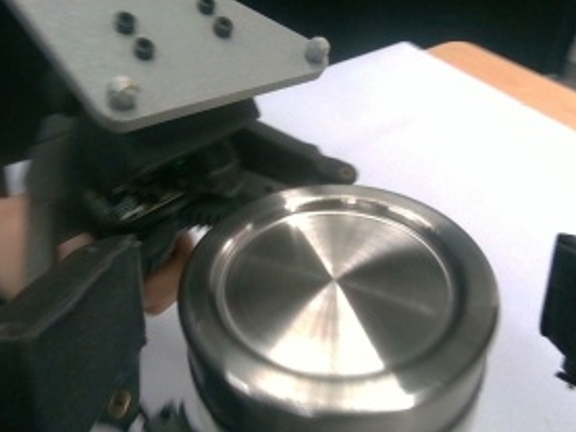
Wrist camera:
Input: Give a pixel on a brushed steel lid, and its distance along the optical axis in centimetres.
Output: x=335, y=281, 10.2 centimetres
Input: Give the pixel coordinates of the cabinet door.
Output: I can't spot any cabinet door.
